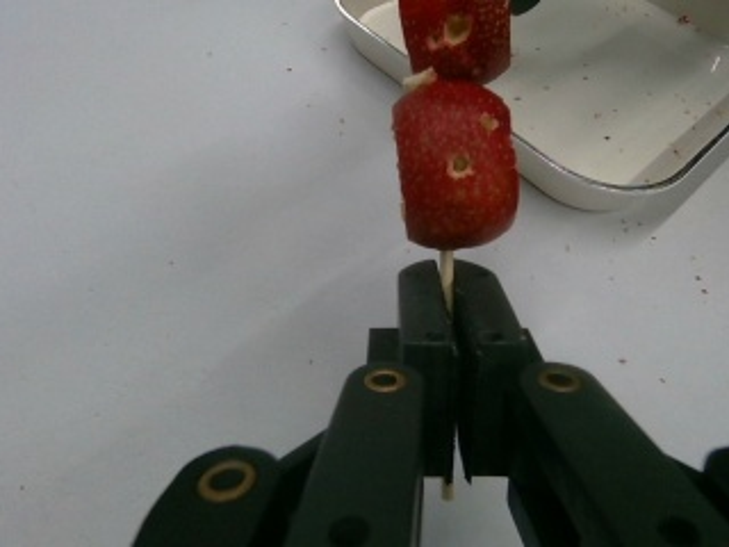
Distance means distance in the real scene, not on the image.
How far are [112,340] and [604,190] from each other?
142 mm

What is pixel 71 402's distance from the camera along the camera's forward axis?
0.401ft

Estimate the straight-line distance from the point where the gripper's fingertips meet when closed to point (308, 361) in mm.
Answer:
39

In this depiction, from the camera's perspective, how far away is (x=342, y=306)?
139 millimetres

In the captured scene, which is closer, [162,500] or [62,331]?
[162,500]

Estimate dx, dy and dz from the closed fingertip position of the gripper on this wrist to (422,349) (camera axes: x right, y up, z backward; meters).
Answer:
(-0.007, -0.006, 0.034)

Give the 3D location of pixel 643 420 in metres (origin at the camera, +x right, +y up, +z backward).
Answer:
(0.072, -0.038, -0.124)

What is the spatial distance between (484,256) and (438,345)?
0.255ft

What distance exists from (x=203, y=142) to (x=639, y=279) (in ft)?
0.486

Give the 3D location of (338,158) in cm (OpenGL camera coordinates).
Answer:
(-0.9, 3.9, -16.8)

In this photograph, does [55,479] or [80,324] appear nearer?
[55,479]

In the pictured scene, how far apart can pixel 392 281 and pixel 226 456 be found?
0.289 ft

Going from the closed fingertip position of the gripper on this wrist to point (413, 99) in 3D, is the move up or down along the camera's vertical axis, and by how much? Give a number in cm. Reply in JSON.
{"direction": "up", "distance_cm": 3.6}

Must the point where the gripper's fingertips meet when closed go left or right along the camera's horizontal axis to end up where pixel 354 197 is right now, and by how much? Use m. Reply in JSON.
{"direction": "left", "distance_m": 0.020}

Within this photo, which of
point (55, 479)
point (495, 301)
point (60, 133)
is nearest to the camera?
point (495, 301)

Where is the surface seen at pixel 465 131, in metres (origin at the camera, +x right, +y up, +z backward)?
(0.017, 0.023, -0.080)

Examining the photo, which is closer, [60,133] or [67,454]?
[67,454]

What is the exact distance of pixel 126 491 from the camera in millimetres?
112

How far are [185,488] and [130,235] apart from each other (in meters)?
0.110

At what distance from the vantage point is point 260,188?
0.160 meters

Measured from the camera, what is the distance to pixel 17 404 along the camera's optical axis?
0.399 ft

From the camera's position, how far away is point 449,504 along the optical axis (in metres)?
0.112

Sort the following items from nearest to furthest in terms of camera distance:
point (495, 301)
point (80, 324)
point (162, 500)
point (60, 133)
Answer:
point (162, 500) < point (495, 301) < point (80, 324) < point (60, 133)

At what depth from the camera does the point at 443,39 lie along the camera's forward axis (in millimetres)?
85

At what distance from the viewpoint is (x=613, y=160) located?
16.9 centimetres

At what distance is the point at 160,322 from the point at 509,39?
0.109 m

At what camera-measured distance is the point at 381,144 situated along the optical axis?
17.3cm
